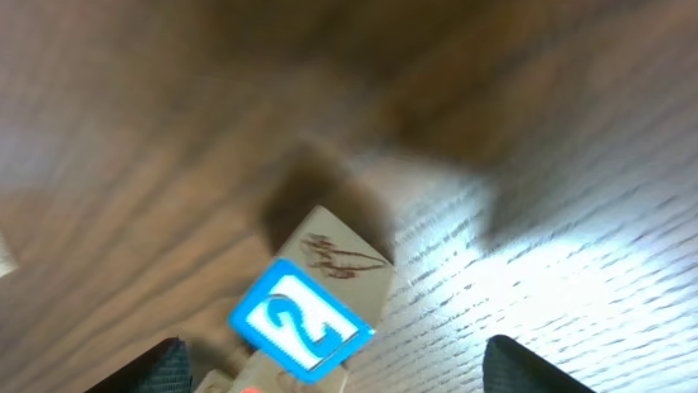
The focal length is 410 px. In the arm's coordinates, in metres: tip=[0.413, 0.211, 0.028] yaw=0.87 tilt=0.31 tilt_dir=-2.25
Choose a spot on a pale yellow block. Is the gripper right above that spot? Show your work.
Pale yellow block: at (324, 247)
Going straight down, the gripper lands at: (340, 345)
Error right in the picture ≈ -0.009 m
Error up in the picture ≈ 0.019 m
Picture right, in the arm's axes = (cos(yaw), sin(yaw)) = (cos(0.87), sin(0.87)) = (0.645, 0.764)
Picture up, in the arm's axes = (-sin(yaw), cos(yaw)) = (-0.764, 0.645)
Move = error right × picture right + error up × picture up = -0.009 × (0.645, 0.764) + 0.019 × (-0.764, 0.645) = (-0.020, 0.005) m
Target = tip + move = (0.413, 0.211) + (-0.020, 0.005) = (0.393, 0.216) m
Length of the move = √((-0.020)² + 0.005²) = 0.021 m
Lined up (within 0.02 m)? 0.021 ≥ 0.02, so no
